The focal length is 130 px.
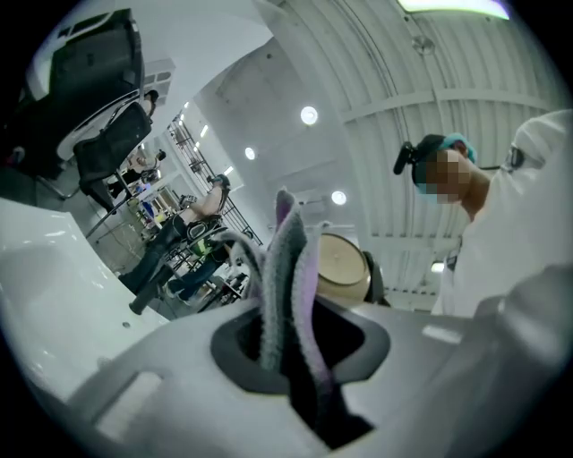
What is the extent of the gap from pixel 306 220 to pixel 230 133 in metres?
6.11

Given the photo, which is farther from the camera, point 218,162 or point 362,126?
point 218,162

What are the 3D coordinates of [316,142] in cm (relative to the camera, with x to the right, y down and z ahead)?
(82.1, -312.3, 449.0)

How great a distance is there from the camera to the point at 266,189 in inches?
288.25

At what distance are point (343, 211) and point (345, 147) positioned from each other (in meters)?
4.51

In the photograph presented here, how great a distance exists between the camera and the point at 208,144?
19.105 ft

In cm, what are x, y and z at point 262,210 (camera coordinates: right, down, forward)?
(-183.5, -96.1, 775.0)

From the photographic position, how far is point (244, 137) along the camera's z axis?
18.741ft

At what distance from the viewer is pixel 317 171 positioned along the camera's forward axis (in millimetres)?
5293

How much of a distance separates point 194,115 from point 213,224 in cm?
831.5

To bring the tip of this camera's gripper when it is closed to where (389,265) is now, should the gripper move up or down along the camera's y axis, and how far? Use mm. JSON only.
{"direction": "down", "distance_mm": 781}

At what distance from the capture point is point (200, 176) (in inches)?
204.61

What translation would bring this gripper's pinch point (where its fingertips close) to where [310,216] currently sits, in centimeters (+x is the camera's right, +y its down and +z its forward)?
(82.3, -57.7, 682.3)

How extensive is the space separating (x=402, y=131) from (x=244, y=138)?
22.207 feet

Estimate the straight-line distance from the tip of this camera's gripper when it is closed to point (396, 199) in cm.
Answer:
222.1

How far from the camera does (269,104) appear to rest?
413.6 cm

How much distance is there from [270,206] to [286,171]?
239.2cm

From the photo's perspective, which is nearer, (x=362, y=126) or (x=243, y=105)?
(x=362, y=126)

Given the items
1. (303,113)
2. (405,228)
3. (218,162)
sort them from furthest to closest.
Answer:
(218,162) → (303,113) → (405,228)

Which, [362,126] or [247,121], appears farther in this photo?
[247,121]

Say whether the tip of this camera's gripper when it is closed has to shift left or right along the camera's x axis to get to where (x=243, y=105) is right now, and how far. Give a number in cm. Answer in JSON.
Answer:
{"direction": "left", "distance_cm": 221.3}

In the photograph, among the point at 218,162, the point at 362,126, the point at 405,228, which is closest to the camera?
the point at 362,126

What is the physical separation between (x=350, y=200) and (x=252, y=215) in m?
6.29

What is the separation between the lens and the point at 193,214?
3.693 ft

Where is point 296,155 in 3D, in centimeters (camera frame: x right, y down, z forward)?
(10.9, -303.1, 529.6)

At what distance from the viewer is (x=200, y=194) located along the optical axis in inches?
196.21

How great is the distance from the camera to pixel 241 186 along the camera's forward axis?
6.95 m
